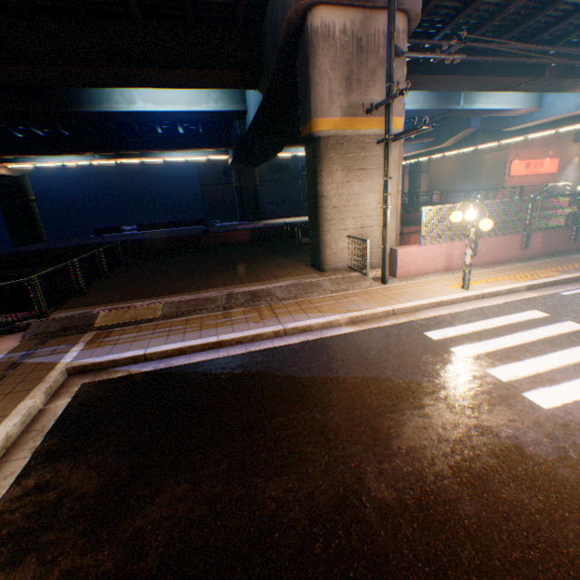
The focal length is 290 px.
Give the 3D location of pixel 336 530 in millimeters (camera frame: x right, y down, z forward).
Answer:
(445, 2293, 2764)

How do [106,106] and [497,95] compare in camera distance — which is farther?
[497,95]

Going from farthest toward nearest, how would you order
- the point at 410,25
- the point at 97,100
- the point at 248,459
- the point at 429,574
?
the point at 97,100 > the point at 410,25 > the point at 248,459 > the point at 429,574

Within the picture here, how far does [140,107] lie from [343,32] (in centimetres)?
1210

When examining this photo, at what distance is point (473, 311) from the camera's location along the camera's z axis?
730 cm

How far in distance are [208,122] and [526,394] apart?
28.1m

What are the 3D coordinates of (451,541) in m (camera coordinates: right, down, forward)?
(1.46, 2.26, 2.61)

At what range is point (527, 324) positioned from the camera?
6410 mm

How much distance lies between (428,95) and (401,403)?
22.3 m

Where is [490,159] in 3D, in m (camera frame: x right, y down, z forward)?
(22.80, -14.77, 32.94)

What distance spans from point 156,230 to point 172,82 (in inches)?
1048

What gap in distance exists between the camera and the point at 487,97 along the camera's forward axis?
20.5 meters

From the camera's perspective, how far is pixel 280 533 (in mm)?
2775

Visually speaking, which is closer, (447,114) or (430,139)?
(447,114)

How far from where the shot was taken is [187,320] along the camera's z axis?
7551 mm

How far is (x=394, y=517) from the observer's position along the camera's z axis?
9.32 feet

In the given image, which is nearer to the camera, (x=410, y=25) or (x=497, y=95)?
(x=410, y=25)

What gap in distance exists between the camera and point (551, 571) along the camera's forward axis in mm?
2361

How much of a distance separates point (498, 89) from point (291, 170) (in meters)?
36.2

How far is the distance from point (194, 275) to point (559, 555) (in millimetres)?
11375

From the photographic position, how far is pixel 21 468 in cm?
370

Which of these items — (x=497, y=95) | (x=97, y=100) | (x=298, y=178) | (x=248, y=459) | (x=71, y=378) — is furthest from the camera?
(x=298, y=178)

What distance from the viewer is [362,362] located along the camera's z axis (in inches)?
216
